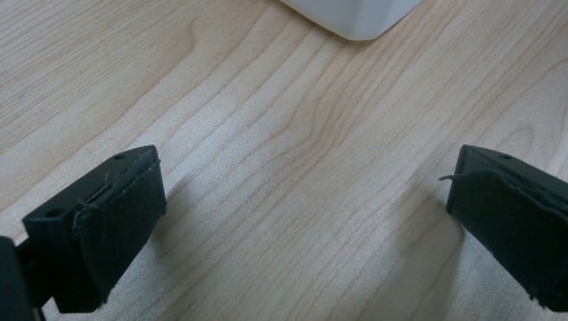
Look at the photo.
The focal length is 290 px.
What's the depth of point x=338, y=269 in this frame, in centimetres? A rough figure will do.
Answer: 9
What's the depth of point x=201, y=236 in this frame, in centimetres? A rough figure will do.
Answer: 9
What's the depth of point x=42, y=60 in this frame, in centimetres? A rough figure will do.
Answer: 12
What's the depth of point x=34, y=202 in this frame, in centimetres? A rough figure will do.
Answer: 10
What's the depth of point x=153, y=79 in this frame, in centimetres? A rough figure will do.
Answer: 12
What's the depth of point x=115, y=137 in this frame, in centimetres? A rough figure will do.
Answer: 11
